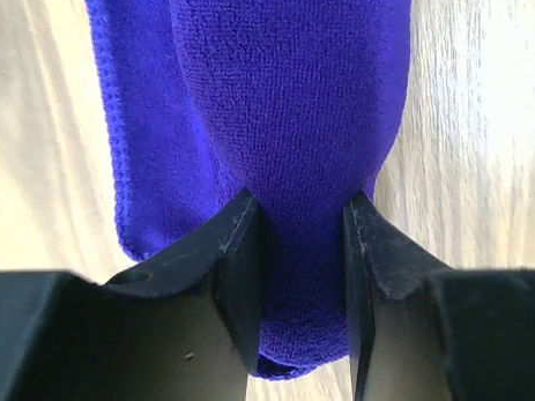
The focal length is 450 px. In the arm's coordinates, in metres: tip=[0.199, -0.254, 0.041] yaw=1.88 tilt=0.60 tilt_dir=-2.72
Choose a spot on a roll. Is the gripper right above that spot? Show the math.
Roll: at (297, 243)
Where the gripper would land: (305, 188)
Offset right in the picture: about 0.002 m
Offset up in the picture: about -0.001 m
Picture right, in the arm's axes = (cos(yaw), sin(yaw)) = (cos(1.88), sin(1.88)) = (-0.304, 0.953)
Picture up, in the arm's axes = (-sin(yaw), cos(yaw)) = (-0.953, -0.304)
Move = offset right * picture right + offset up * picture up = 0.002 * (-0.304, 0.953) + (-0.001) * (-0.953, -0.304) = (0.000, 0.002) m
New position = tip + move = (0.199, -0.254) + (0.000, 0.002) = (0.199, -0.252) m
Length of the move = sqrt(0.000^2 + 0.002^2) = 0.002 m
Lined up (within 0.02 m)? 0.002 < 0.02, so yes
